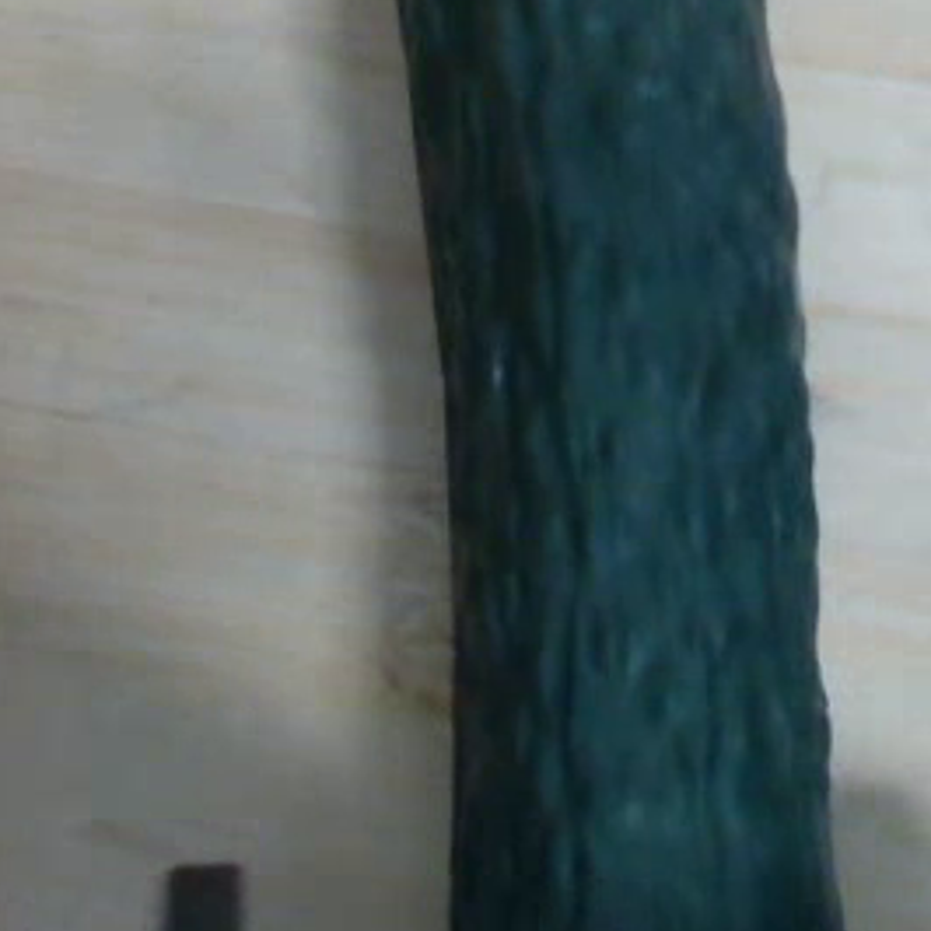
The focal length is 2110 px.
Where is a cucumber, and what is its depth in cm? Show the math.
Position in the image: (610, 393)
Endpoints: (454, 581), (814, 554)
Size in pixels = sqrt((814 - 454)^2 + (581 - 554)^2) = 361 px
Actual size: about 3.3 cm
Distance = focal length * actual size / size in pixels = 2110 * 3.3 / 361 = 19.3 cm
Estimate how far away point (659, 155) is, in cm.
19.0
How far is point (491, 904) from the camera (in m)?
0.19
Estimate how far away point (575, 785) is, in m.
0.19
